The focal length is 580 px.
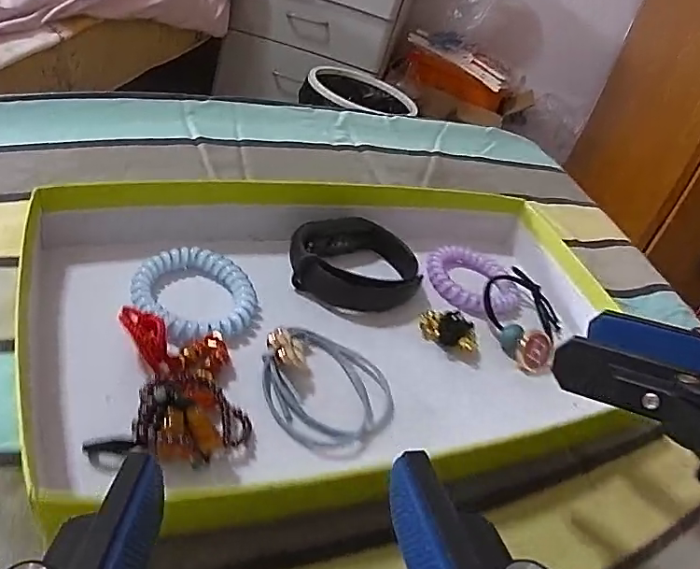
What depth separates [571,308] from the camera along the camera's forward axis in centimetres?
31.7

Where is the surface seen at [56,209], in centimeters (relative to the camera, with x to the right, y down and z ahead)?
(-12.9, -3.5, 23.0)

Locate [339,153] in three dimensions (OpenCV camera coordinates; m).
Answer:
(-0.006, -0.090, 0.387)

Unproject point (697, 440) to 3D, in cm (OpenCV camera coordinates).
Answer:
(10.0, 4.2, 13.7)

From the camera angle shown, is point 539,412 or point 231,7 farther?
point 231,7

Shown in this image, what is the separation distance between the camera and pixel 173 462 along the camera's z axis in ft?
0.589

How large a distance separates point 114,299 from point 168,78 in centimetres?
120.1

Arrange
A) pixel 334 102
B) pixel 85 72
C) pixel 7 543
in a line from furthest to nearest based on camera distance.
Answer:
pixel 334 102, pixel 85 72, pixel 7 543

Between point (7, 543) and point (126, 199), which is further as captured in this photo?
point (126, 199)

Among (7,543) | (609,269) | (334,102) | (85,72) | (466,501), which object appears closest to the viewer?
(7,543)

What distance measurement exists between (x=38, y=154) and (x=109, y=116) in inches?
2.44

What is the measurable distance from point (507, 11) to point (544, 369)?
61.26 inches

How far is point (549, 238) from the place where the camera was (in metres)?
0.331

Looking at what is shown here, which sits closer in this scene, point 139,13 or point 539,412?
point 539,412

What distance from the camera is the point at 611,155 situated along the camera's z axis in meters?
1.330

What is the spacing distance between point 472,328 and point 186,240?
0.467ft

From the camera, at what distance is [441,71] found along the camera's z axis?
1.429 m

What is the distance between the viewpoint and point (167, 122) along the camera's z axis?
34.9 centimetres

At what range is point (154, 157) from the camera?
31.9 cm

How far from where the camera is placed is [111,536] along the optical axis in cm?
8.1

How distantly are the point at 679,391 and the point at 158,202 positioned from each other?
0.735 feet

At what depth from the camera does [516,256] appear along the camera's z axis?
0.356 metres

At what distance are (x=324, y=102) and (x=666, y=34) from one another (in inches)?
34.14
